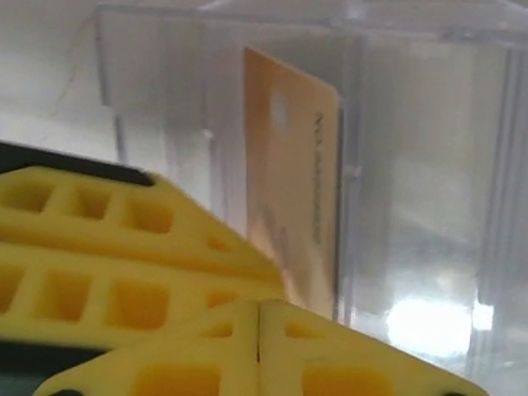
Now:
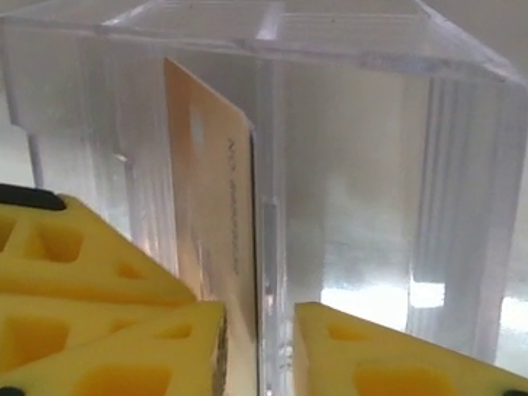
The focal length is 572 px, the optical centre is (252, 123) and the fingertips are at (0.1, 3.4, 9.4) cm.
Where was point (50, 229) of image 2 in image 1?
[142, 203]
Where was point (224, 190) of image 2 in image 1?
[307, 164]
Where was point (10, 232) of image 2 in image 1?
[107, 204]
